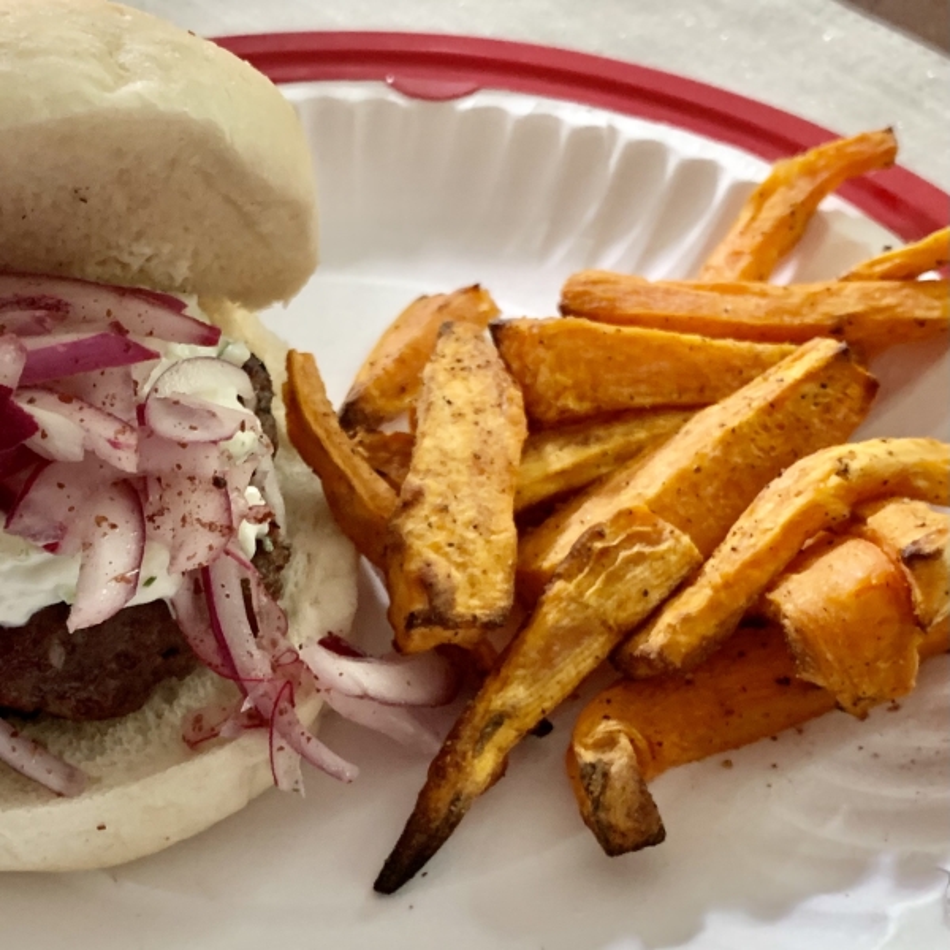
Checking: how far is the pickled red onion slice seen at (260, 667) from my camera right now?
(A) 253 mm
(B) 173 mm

(A) 253 mm

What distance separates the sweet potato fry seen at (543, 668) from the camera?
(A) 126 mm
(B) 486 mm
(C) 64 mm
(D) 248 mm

(D) 248 mm

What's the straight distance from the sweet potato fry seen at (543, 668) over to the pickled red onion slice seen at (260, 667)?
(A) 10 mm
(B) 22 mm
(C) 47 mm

(C) 47 mm

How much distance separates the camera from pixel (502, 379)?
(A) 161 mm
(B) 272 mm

(B) 272 mm

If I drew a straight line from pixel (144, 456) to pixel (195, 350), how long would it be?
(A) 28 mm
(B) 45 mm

(A) 28 mm

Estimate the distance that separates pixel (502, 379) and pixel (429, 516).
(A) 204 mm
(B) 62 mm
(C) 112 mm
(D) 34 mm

(D) 34 mm

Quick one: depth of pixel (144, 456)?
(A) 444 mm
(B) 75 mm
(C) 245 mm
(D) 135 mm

(C) 245 mm

